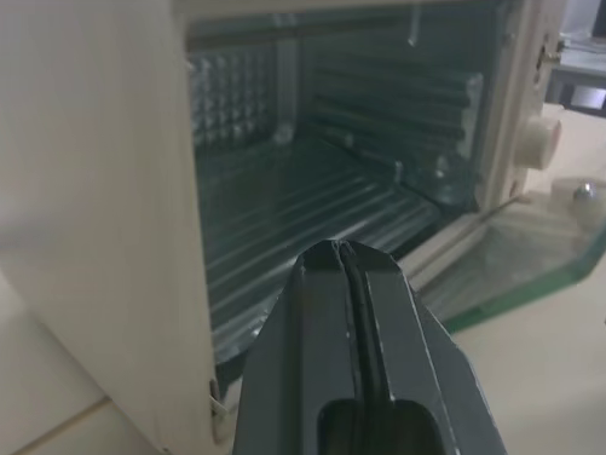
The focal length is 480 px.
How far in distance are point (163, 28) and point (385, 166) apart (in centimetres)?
29.2

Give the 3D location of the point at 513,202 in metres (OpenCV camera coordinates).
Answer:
(0.145, -0.017, 0.328)

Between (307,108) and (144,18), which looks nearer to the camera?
(144,18)

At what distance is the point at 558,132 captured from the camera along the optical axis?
30.4 centimetres

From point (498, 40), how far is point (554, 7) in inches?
1.25

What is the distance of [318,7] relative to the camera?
0.129 metres

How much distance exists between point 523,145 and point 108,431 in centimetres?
28.0

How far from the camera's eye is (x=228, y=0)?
104 mm

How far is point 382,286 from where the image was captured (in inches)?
2.91

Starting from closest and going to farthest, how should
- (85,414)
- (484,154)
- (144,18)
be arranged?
(144,18) < (85,414) < (484,154)

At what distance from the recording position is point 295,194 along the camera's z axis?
0.349 meters

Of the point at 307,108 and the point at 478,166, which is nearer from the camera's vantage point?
the point at 478,166

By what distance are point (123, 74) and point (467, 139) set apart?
0.830ft

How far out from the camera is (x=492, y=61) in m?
0.275

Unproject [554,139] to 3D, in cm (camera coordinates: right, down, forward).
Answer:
(16.0, -5.6, 30.1)

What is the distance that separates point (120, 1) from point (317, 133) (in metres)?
0.332

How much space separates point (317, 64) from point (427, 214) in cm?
16.8

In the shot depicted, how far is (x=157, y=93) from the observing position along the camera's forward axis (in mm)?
106

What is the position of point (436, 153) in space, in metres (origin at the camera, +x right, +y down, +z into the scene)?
(0.094, -0.053, 0.337)

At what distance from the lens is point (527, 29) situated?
0.835 ft

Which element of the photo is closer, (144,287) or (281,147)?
(144,287)

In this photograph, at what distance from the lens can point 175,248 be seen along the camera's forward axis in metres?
0.121

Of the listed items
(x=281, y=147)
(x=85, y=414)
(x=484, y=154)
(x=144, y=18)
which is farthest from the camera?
(x=281, y=147)
